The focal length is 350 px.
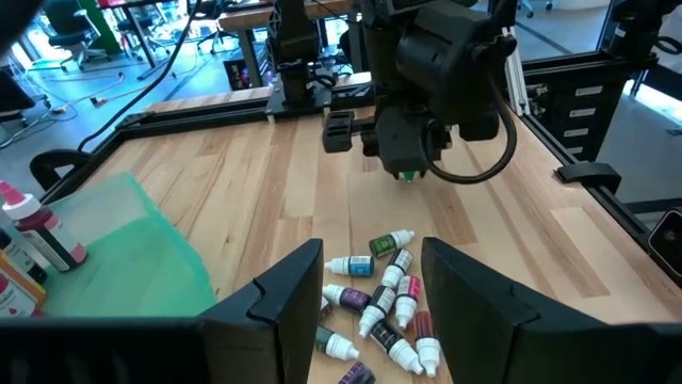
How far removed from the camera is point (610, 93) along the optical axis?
631 mm

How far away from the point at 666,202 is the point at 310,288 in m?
2.052

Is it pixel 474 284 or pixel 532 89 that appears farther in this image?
pixel 532 89

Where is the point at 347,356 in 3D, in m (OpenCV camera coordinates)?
(0.004, 0.126, 0.268)

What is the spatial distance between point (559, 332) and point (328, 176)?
1.459ft

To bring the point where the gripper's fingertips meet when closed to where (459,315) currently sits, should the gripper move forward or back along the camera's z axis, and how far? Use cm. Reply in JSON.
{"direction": "back", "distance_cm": 3.1}

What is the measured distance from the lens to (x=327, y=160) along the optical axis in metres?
0.519

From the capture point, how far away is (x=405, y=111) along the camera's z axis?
0.333m

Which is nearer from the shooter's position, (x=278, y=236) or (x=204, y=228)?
(x=278, y=236)

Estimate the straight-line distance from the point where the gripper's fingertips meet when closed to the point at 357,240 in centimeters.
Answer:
27.3

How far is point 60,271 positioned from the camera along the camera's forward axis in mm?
405

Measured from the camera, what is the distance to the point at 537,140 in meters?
0.487

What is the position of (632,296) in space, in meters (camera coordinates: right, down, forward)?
(0.242, 0.084, 0.285)

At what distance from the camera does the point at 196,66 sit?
383.5cm

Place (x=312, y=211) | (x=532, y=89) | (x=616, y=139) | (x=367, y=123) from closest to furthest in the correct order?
(x=367, y=123) → (x=312, y=211) → (x=532, y=89) → (x=616, y=139)

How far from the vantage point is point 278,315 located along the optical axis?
6.1 cm

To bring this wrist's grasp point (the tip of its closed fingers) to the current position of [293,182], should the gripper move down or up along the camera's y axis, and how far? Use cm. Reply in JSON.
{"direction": "up", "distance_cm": 3.6}

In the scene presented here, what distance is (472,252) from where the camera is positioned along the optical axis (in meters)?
0.345

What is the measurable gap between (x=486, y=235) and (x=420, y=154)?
0.123m

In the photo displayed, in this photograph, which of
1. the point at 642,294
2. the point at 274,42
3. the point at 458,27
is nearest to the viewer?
the point at 458,27

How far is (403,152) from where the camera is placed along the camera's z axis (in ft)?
1.038

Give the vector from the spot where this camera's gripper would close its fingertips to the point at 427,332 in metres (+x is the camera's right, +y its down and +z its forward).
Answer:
(0.056, 0.088, 0.160)

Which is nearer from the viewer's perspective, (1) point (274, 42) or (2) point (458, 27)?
(2) point (458, 27)

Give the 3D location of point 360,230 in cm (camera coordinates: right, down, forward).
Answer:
(2.0, 4.0, 39.2)

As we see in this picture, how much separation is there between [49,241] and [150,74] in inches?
166.60

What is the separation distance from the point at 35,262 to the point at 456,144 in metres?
0.551

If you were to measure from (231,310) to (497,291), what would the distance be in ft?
0.169
